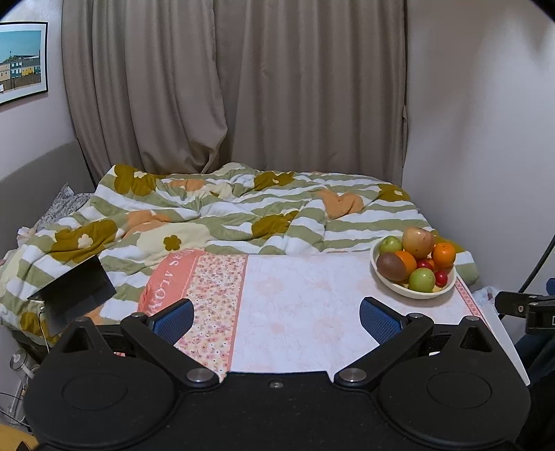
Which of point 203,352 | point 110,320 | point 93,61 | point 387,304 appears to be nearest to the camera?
point 203,352

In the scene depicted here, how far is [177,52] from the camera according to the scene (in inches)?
41.83

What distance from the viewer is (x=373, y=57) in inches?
46.07

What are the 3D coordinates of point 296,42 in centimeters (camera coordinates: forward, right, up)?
(116.4, 11.3, 115.1)

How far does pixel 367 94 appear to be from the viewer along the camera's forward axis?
1.335 metres

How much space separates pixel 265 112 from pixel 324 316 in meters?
1.357

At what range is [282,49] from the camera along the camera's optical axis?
1.156 metres

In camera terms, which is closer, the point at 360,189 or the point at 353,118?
the point at 360,189

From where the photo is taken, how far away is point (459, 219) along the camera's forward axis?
0.970 m

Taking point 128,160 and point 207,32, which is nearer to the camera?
point 207,32

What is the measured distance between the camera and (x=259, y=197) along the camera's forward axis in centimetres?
121.3

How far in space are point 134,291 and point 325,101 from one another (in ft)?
4.591

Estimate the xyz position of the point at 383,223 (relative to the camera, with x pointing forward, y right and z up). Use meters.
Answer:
(1.019, 0.445, 0.078)

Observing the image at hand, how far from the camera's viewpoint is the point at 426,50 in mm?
911

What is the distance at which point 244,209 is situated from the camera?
1098 mm

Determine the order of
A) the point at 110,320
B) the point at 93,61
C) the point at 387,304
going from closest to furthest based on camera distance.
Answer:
the point at 387,304, the point at 110,320, the point at 93,61

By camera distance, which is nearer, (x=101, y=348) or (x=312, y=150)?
(x=101, y=348)

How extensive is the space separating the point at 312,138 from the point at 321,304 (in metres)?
1.286

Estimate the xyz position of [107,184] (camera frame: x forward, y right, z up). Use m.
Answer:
(1.067, -0.841, 0.285)

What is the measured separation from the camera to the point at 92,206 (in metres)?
1.002

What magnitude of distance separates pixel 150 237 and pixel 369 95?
1.432 metres

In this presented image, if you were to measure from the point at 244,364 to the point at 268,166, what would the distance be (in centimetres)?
144.9

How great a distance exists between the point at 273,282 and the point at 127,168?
42.99 inches
